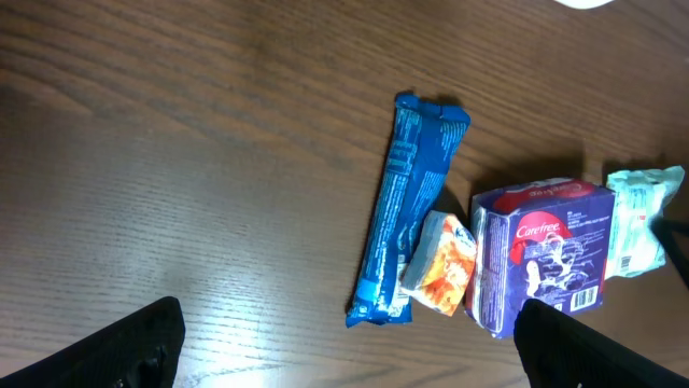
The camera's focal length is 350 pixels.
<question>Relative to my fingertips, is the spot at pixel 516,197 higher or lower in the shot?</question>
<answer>The spot at pixel 516,197 is higher in the shot.</answer>
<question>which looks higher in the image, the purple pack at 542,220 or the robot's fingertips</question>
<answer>In the image, the purple pack at 542,220 appears higher than the robot's fingertips.</answer>
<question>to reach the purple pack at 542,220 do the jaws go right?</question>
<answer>Yes</answer>
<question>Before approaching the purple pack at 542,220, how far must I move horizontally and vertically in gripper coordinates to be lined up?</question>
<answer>The gripper should go 157 mm right and 69 mm down.</answer>
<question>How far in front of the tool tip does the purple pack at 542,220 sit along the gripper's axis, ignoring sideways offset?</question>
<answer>Roughly 171 mm ahead of the tips.</answer>
